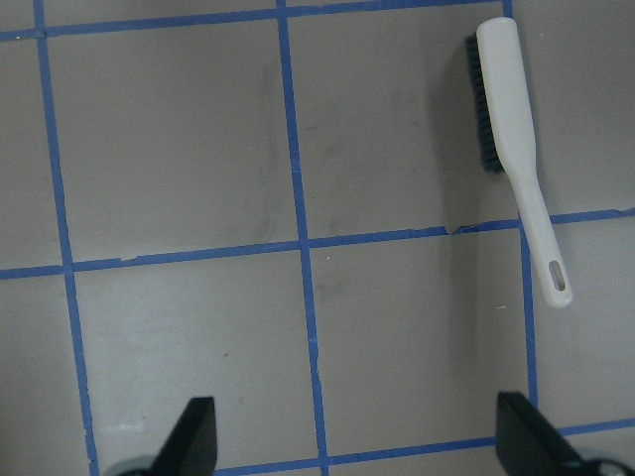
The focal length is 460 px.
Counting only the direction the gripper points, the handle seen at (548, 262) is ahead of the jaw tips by 26cm.
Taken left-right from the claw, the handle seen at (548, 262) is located 20cm to the right.
